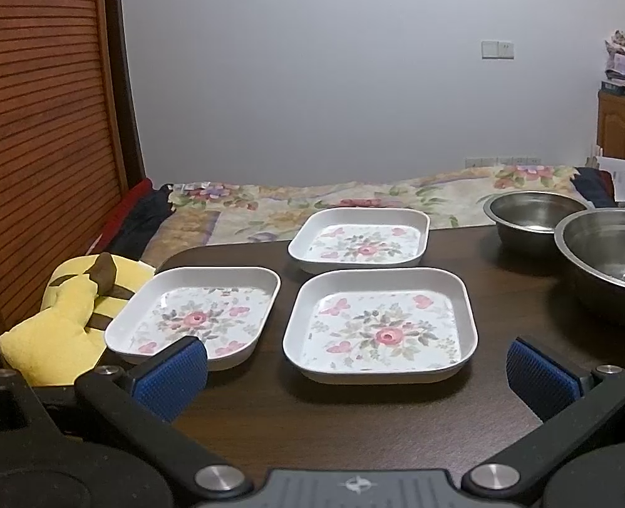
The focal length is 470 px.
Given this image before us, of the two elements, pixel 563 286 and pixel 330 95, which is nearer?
pixel 563 286

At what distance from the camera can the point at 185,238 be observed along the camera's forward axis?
1227 millimetres

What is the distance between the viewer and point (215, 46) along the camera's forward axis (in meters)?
2.116

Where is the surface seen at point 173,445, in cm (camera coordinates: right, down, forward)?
(-2.4, 3.2, 7.2)

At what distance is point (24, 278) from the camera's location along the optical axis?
2.869 feet

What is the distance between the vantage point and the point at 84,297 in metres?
0.606

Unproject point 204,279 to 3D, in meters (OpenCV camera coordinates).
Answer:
(-0.115, 0.027, 0.486)

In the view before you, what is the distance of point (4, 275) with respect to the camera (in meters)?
0.805

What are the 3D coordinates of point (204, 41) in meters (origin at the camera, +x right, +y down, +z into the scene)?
(-0.559, -1.042, 2.108)

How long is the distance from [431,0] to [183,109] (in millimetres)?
1354

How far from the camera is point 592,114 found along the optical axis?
2060mm

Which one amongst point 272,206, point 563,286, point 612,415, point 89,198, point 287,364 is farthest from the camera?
point 272,206

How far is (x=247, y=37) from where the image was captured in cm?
208.7

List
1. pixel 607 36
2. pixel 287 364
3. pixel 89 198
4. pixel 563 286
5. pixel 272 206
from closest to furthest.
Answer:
pixel 287 364 < pixel 563 286 < pixel 89 198 < pixel 272 206 < pixel 607 36

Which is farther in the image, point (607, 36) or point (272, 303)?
point (607, 36)

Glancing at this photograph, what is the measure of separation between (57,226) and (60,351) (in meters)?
0.620

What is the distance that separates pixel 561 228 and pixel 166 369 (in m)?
0.388

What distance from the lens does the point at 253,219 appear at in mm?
1368

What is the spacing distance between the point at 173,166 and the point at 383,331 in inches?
88.13

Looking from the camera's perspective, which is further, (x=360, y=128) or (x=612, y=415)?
(x=360, y=128)

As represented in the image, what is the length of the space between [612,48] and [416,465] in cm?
240.7

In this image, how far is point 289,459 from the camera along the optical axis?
0.905 feet

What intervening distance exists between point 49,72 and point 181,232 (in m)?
0.567
